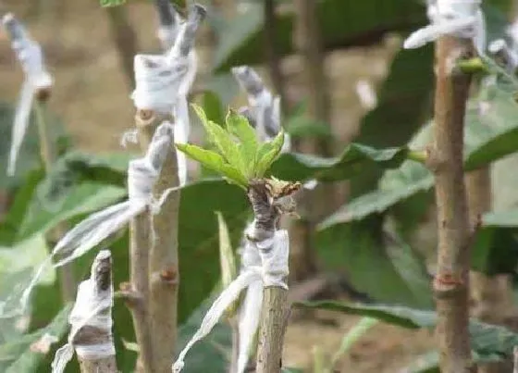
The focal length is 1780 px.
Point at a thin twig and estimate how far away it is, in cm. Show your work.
Location: (48, 165)
Opposite edges: (39, 91), (68, 300)
Size in pixels = √((68 - 39)² + (300 - 91)²) = 211 px
True size ≈ 12.4 cm
Distance from the camera = focal length · true size / size in pixels = 1780 · 12.4 / 211 = 104.6 cm
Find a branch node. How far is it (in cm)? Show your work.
Location: (448, 285)
Opposite edges: (433, 288), (463, 281)
Size in pixels = √((463 - 433)² + (288 - 281)²) = 31 px
True size ≈ 1.6 cm
Distance from the camera = focal length · true size / size in pixels = 1780 · 1.6 / 31 = 91.9 cm
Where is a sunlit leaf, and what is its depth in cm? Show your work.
Location: (337, 164)
Opposite edges: (271, 170), (407, 154)
Size in pixels = √((407 - 271)² + (170 - 154)²) = 137 px
True size ≈ 7.3 cm
Distance from the camera = focal length · true size / size in pixels = 1780 · 7.3 / 137 = 94.8 cm
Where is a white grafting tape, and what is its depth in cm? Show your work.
Location: (113, 212)
Opposite edges: (22, 308), (170, 123)
Size in pixels = √((170 - 22)² + (308 - 123)²) = 237 px
True size ≈ 10.8 cm
Distance from the camera = focal length · true size / size in pixels = 1780 · 10.8 / 237 = 81.1 cm
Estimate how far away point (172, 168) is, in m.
0.840
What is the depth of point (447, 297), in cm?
89.2
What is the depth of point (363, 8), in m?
1.565
